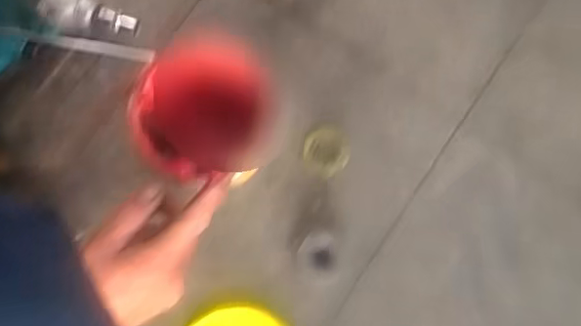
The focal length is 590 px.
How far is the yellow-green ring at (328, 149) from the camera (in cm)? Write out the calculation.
Edge pixels: (326, 125), (326, 179)
Actual size ≈ 5.3 cm
Apparent size = 179 - 125 = 54 px
Depth = focal length * actual size / apparent size = 590 * 5.3 / 54 = 57.9 cm
